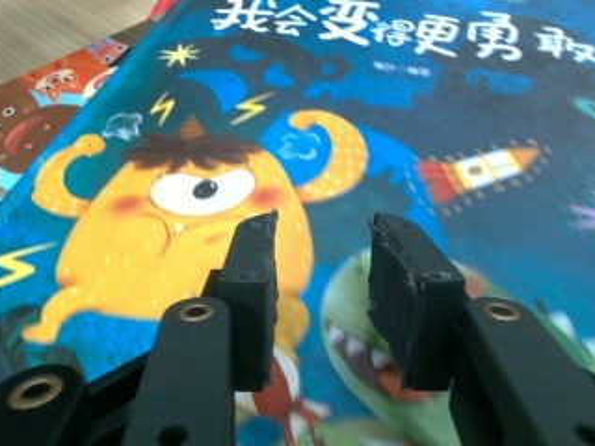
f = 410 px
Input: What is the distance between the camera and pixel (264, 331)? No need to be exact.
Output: 7 cm.
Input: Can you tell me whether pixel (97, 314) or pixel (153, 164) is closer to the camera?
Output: Pixel (97, 314).
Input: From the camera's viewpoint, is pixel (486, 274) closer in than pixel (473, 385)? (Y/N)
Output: N.
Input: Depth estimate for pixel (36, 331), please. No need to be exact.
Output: 11 cm.
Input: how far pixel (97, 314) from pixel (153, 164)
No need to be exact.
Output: 6 cm.
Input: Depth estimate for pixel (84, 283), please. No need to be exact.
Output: 12 cm.
